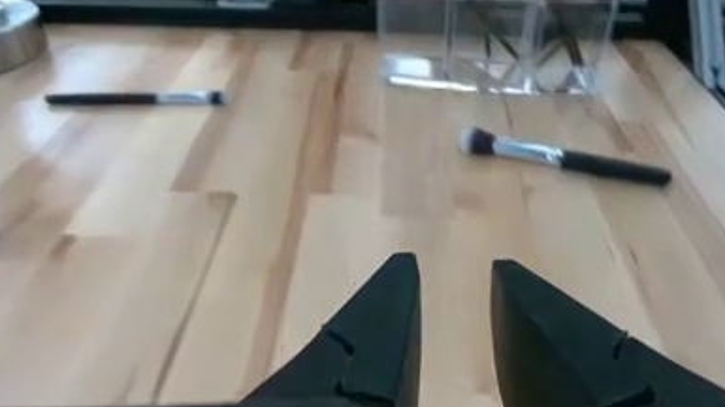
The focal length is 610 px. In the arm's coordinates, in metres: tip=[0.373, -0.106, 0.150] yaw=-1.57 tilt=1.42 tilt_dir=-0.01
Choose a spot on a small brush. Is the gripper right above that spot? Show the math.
Small brush: at (479, 142)
Where the gripper would land: below the image
Offset right in the image: about 0.046 m
Offset up in the image: about 0.290 m
Image right, in the arm's axes = (cos(yaw), sin(yaw)) = (cos(-1.57), sin(-1.57)) = (0.001, -1.000)
Image up, in the arm's axes = (-sin(yaw), cos(yaw)) = (1.000, 0.001)
Move = offset right * image right + offset up * image up = 0.046 * (0.001, -1.000) + 0.290 * (1.000, 0.001) = (0.290, -0.046) m
Goal = tip + move = (0.373, -0.106) + (0.290, -0.046) = (0.663, -0.152) m
Length of the move = sqrt(0.290^2 + (-0.046)^2) = 0.294 m
Lined up (within 0.02 m)? 0.294 >= 0.02, so no
